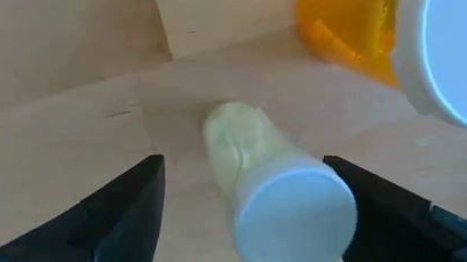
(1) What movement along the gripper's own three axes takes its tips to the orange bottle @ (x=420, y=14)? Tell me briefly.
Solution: Approximately 0.023 m right, 0.048 m up and 0.035 m back.
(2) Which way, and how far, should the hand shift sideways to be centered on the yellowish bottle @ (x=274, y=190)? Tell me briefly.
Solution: My estimate is 0.001 m right.
